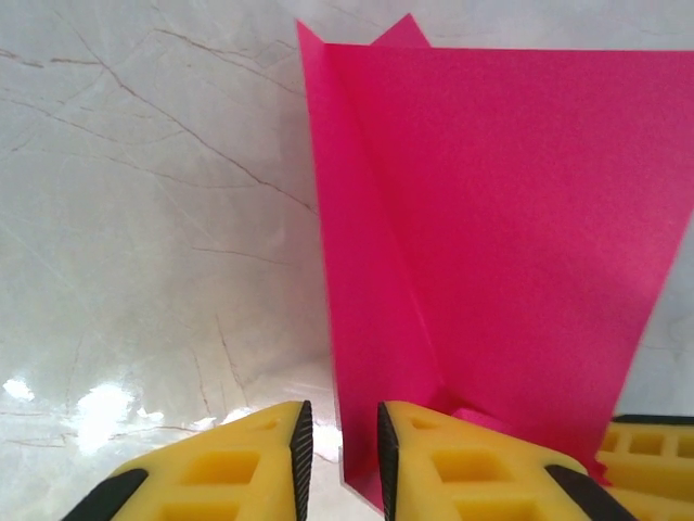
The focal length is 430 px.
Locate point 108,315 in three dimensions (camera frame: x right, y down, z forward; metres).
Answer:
(-0.058, 0.013, 0.105)

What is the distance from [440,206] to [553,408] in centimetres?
6.5

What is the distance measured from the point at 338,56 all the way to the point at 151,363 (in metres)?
0.093

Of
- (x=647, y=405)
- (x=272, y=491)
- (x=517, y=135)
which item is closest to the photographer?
(x=272, y=491)

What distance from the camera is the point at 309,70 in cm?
10.9

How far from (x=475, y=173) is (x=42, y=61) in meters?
0.103

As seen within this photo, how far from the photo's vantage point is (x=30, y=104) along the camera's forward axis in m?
0.095

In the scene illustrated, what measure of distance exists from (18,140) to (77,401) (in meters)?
0.064

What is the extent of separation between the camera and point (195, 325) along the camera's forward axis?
111 mm

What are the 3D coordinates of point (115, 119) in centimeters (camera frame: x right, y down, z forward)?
(-5.3, -3.4, 10.0)

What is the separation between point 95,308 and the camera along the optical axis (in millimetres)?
104

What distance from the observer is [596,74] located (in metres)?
0.091

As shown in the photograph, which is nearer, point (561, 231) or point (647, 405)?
point (561, 231)

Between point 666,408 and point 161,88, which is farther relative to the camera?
point 666,408

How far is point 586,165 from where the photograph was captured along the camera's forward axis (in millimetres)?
97

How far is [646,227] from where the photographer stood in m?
0.098

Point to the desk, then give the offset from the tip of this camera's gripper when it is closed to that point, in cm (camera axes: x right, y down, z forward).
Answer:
[164, 217], offset (-4.5, -4.6, 1.3)

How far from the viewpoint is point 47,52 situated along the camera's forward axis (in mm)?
94
